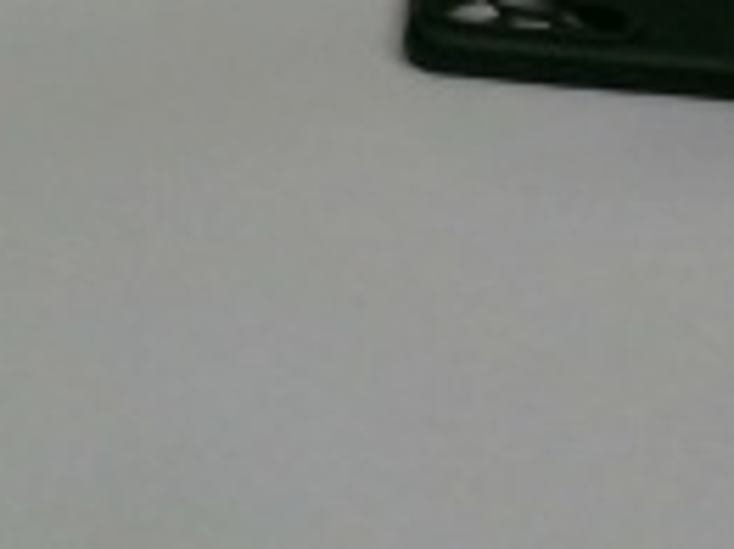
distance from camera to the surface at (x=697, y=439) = 237 mm.
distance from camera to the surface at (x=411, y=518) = 213 mm.
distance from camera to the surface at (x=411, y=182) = 300 mm.
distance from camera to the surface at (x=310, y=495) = 214 mm.
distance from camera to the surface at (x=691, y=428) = 239 mm.
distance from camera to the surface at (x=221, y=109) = 321 mm.
